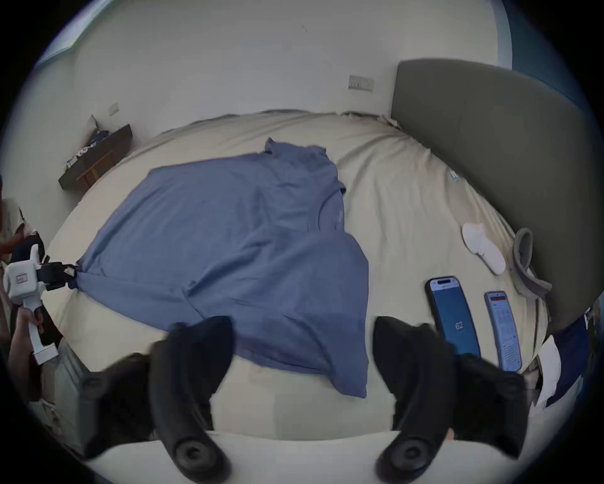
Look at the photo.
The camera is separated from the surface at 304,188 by 362mm.
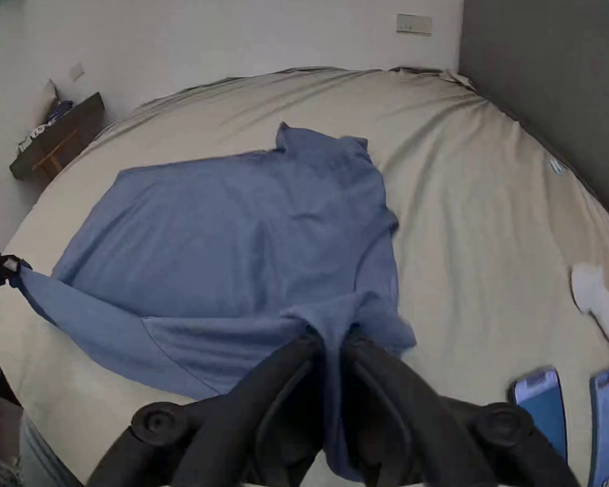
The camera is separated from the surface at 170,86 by 1083mm.
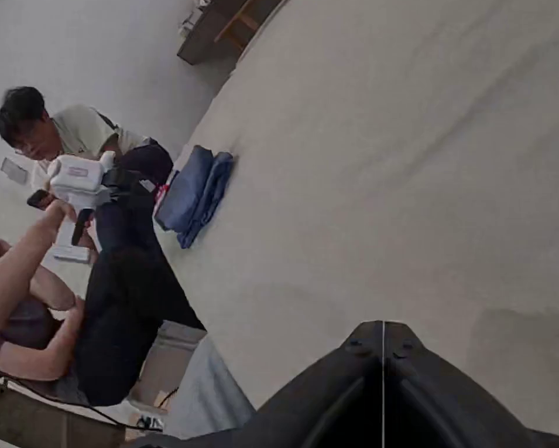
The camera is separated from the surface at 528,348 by 119mm.
